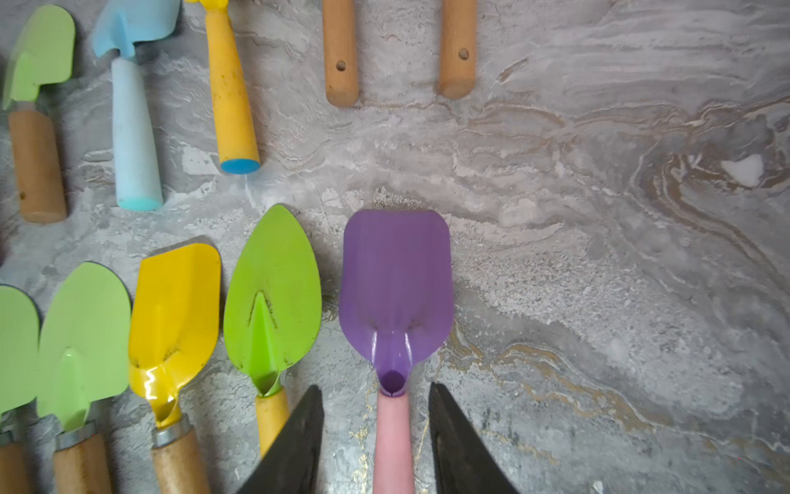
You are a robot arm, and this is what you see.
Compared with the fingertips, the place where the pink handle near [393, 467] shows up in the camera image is lower.
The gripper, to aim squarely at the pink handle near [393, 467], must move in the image down.
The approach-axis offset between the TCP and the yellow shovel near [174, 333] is 7.0 cm.
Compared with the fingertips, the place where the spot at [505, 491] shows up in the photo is lower.
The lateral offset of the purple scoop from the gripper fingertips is 0.9 cm right.
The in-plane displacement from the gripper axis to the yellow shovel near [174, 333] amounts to 13.2 cm left and 3.9 cm down.
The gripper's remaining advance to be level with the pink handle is 2.2 cm.
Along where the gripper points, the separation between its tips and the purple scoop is 7.4 cm.
